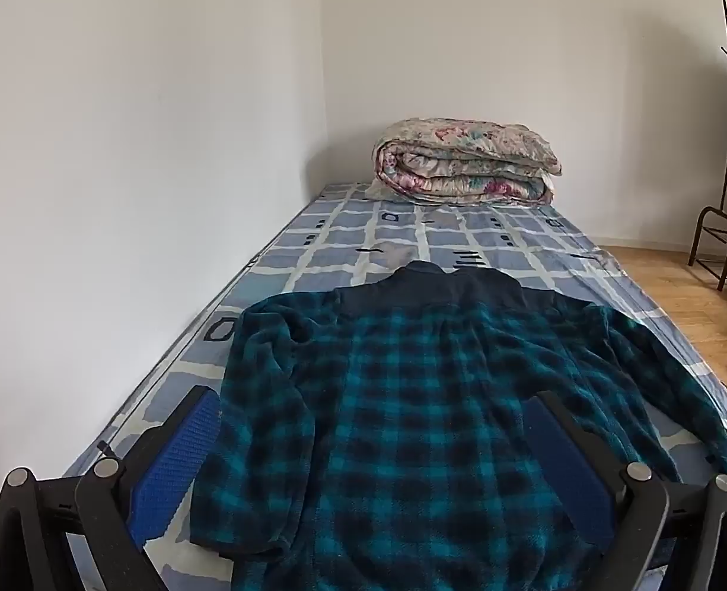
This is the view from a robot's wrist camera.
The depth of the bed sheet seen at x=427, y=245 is 980mm.
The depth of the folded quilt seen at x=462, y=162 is 1284mm.
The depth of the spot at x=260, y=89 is 932mm.
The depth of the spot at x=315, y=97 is 1491mm.
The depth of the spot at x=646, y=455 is 330mm.
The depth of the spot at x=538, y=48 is 1486mm.
